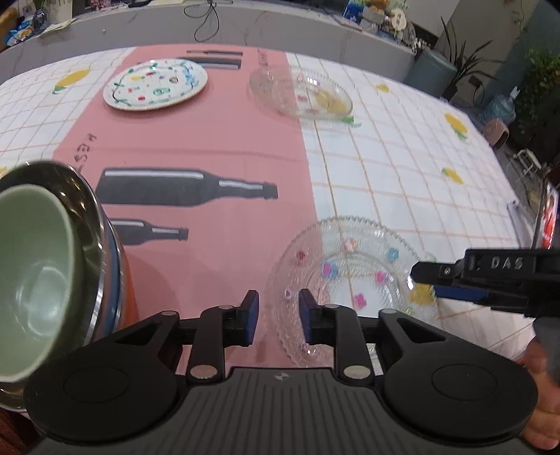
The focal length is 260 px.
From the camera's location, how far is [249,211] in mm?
220

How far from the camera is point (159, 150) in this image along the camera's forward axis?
23.2 cm

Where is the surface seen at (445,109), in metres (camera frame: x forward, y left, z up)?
(0.490, -0.402, 0.304)

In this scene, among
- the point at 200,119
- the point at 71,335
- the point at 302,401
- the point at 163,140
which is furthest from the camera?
the point at 200,119

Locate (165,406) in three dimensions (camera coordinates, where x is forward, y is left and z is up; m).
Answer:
(0.044, 0.025, -0.038)

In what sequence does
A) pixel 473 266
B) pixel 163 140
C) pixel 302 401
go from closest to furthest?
pixel 302 401
pixel 473 266
pixel 163 140

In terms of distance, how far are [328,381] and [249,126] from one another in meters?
0.273

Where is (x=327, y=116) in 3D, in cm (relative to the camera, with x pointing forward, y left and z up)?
(32.0, -6.2, 15.6)

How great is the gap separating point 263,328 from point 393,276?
127 millimetres

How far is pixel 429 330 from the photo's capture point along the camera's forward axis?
0.076 metres

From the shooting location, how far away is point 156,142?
236 millimetres

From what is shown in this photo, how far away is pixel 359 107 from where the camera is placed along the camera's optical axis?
35.9 centimetres

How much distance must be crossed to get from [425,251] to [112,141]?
1.158ft

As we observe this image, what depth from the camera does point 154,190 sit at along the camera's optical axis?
8.24 inches

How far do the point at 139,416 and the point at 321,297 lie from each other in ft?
0.554

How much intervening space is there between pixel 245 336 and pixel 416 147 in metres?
0.372

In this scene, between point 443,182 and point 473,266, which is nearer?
point 473,266

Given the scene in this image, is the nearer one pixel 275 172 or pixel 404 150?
pixel 275 172

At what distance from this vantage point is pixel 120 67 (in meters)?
0.301

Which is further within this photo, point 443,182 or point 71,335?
point 443,182

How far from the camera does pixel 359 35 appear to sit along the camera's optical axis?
1092 mm

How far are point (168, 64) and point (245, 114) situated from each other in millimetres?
173

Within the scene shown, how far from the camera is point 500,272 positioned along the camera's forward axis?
0.107m
